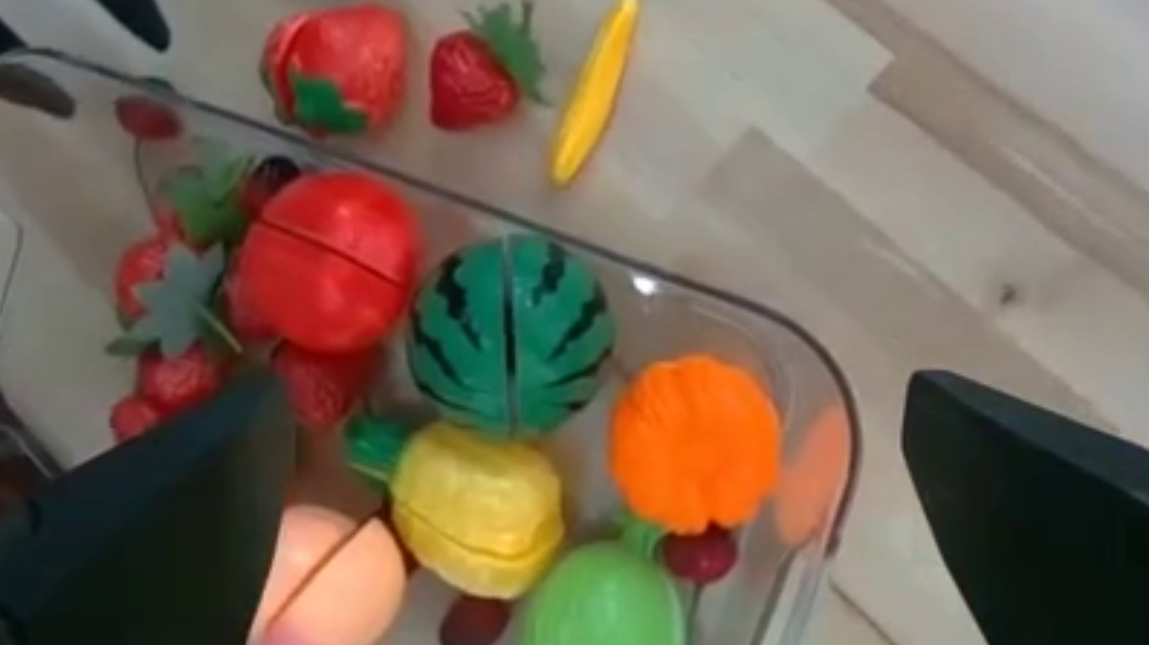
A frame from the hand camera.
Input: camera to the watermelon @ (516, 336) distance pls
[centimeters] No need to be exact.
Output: 26 cm
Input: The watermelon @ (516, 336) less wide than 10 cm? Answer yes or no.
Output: yes
